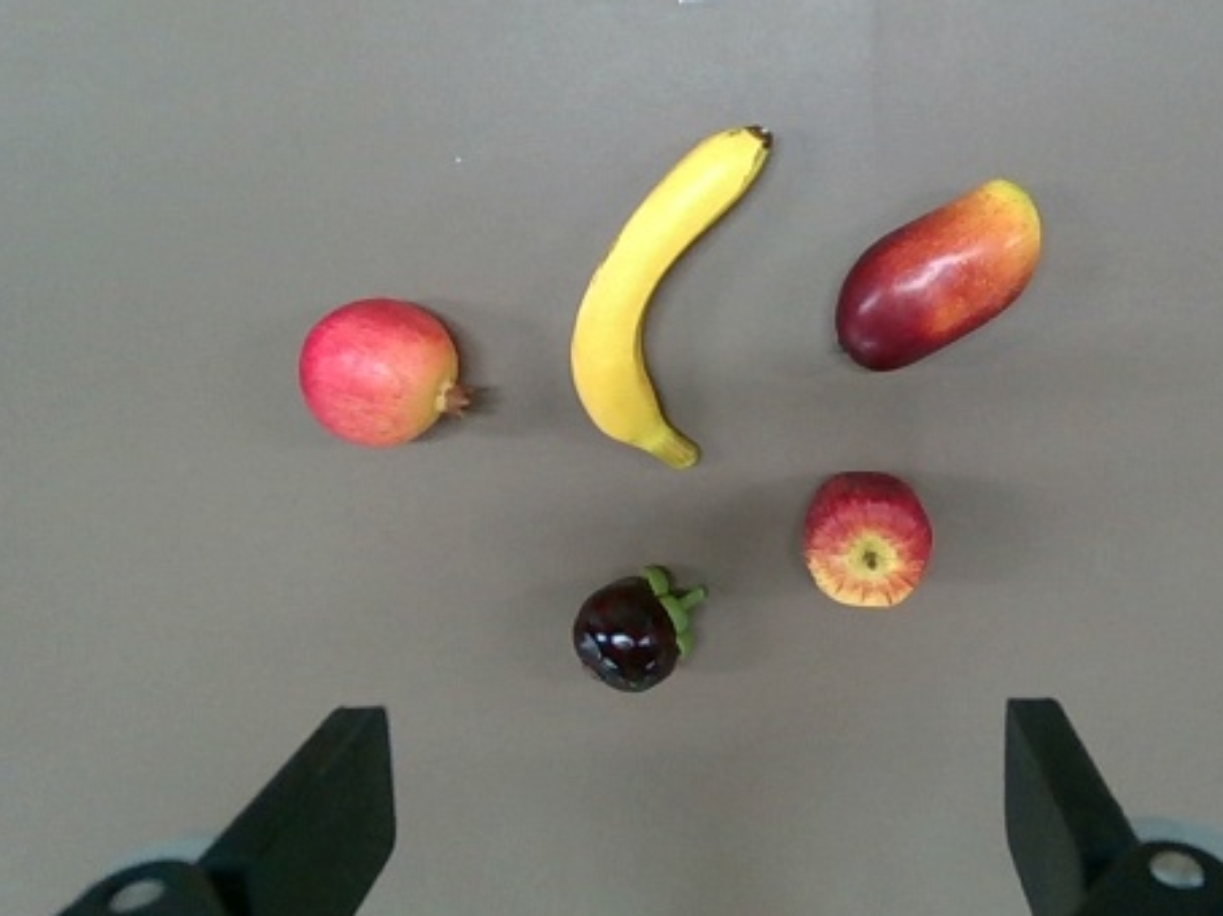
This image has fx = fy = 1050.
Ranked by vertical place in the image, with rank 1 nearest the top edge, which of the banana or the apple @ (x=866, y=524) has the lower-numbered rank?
the banana

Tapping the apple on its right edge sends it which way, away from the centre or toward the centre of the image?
toward the centre

